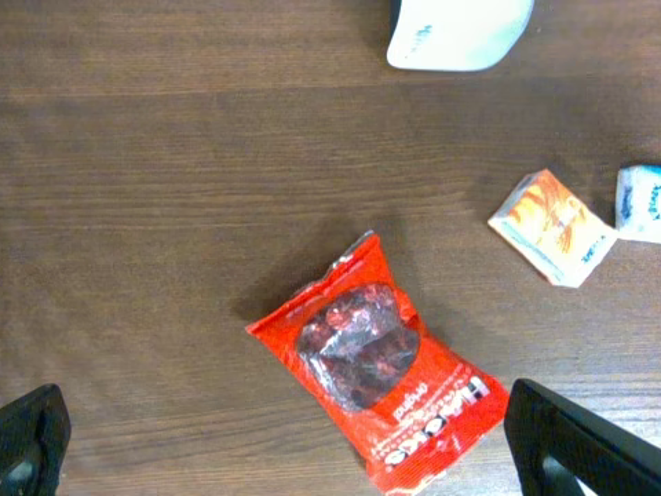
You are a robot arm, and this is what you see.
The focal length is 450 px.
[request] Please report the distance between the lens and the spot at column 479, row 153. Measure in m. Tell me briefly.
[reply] Roughly 0.368m.
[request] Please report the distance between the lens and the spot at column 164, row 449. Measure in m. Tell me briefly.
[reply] Roughly 0.316m.
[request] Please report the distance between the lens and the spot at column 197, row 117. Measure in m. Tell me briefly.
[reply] Roughly 0.340m.
